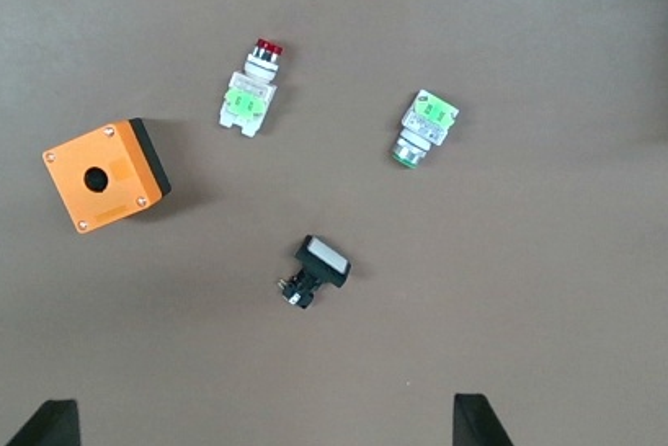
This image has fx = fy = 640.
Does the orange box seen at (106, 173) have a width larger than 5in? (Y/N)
N
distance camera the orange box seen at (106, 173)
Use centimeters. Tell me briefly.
Seen from the camera, the orange box seen at (106, 173) lies at a depth of 53.1cm.
